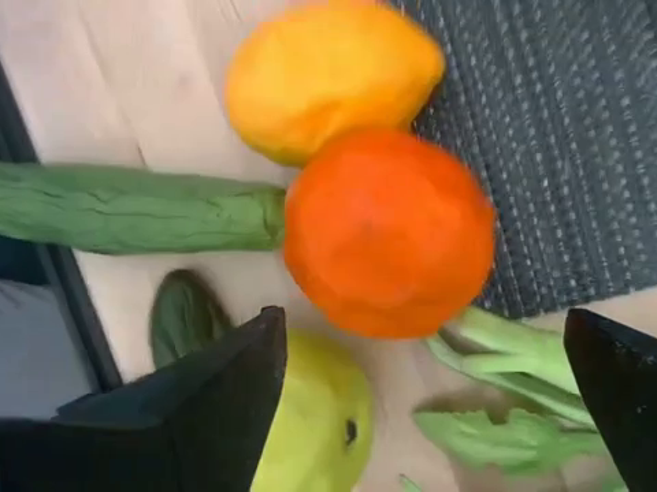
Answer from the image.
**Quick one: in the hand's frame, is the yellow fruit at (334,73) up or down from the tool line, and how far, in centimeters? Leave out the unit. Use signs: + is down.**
-5.9

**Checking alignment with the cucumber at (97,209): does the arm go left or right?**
left

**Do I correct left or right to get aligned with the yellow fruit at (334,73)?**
left

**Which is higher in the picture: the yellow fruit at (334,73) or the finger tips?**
The yellow fruit at (334,73)

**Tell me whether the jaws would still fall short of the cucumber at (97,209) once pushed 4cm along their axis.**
Yes

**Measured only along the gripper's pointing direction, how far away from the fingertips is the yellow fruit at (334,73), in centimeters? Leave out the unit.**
5.8

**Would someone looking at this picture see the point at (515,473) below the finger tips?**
Yes

